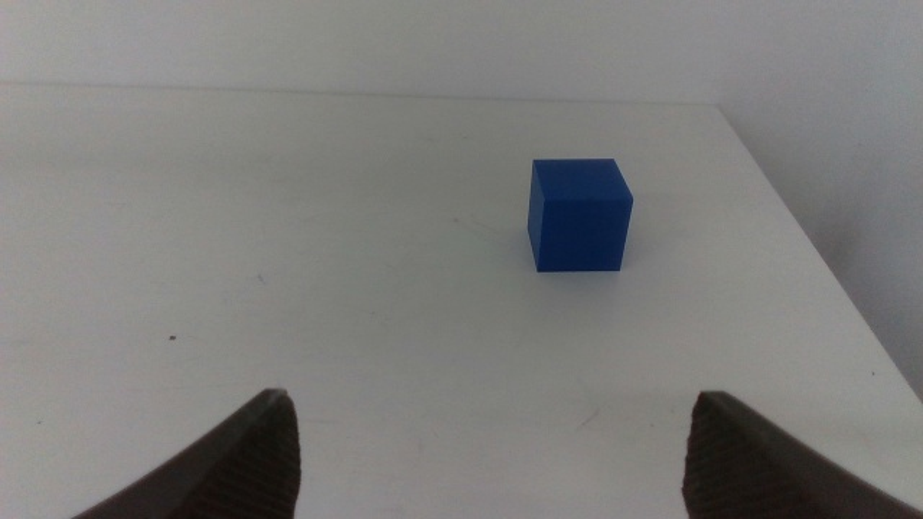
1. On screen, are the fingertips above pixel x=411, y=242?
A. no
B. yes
A
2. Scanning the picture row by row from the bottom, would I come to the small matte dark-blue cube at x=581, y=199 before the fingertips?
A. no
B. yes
A
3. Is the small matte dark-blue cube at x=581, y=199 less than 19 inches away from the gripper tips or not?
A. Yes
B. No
A
